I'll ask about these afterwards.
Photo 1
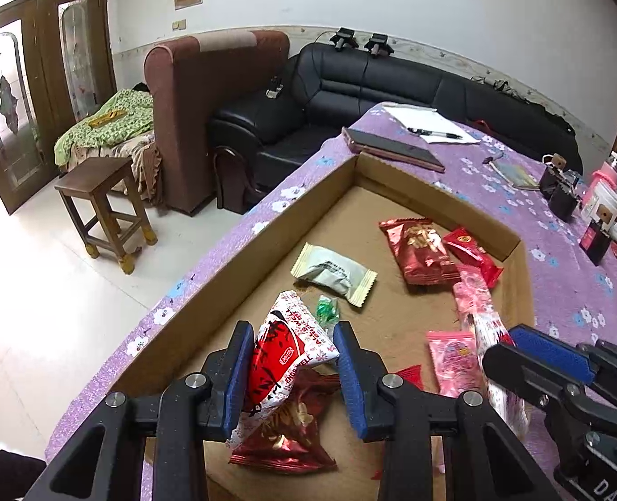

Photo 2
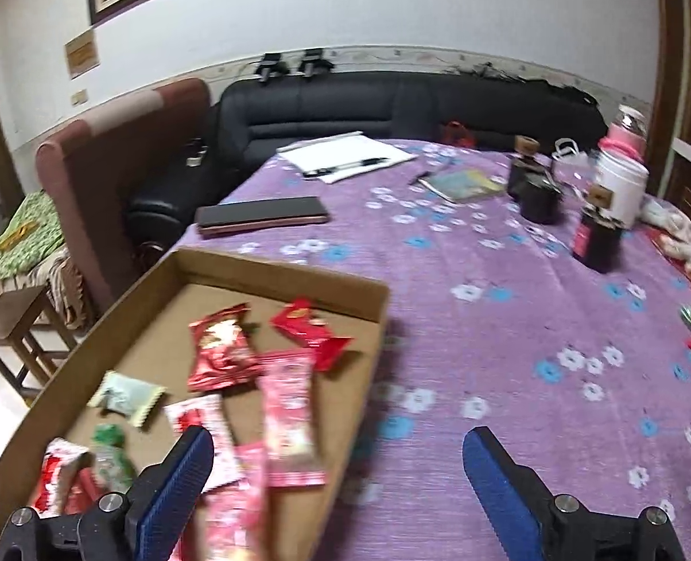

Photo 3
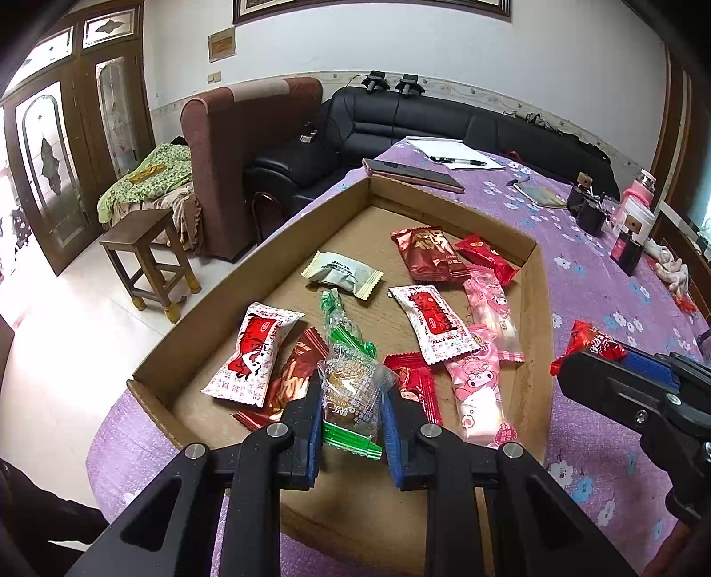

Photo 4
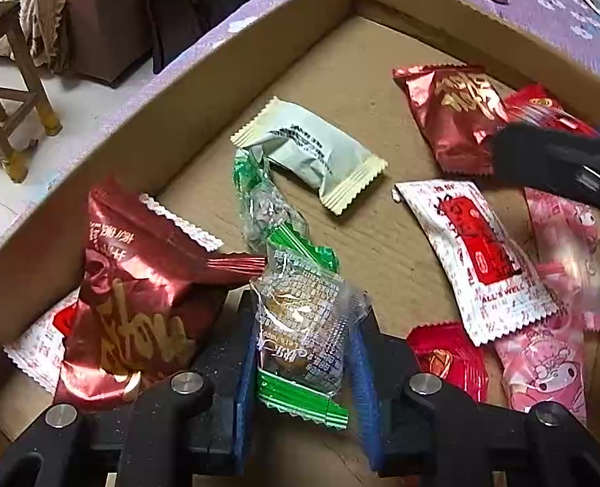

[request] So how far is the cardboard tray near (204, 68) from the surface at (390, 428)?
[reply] 0.139 m
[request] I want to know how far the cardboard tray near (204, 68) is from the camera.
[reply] 0.149 m
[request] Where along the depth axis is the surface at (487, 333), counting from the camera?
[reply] 0.126 m
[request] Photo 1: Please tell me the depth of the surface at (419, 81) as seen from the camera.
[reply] 1.159 m
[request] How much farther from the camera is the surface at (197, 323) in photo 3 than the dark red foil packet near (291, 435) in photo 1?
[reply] 0.042 m
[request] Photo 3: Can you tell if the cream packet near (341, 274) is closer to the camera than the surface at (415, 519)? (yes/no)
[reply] no
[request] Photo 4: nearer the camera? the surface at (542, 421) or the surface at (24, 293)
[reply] the surface at (542, 421)
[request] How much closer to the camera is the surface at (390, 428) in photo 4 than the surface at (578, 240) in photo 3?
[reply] 0.253 m
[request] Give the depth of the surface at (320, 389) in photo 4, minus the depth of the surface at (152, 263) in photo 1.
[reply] -1.058 m
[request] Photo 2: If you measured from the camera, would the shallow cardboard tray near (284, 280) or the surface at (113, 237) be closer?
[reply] the shallow cardboard tray near (284, 280)
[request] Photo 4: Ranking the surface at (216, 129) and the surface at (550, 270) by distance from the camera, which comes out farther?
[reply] the surface at (216, 129)
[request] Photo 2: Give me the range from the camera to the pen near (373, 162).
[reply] 0.575 m
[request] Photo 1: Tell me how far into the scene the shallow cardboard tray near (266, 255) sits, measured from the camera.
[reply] 0.187 m
